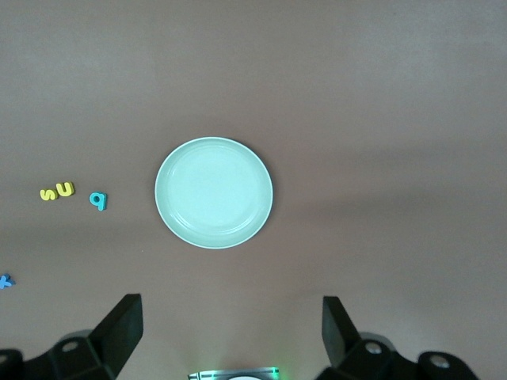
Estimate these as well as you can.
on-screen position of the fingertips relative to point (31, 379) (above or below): above
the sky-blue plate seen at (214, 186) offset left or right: 6 cm left
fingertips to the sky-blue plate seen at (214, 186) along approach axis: 38 cm
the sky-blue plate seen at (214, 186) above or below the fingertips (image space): above
